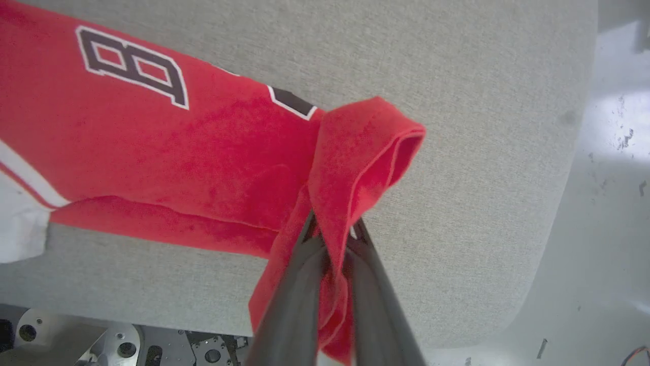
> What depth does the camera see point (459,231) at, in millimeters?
234
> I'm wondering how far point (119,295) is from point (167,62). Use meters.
0.168
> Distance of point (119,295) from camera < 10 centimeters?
No
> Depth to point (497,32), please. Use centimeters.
22.2
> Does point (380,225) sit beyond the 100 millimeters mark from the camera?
Yes
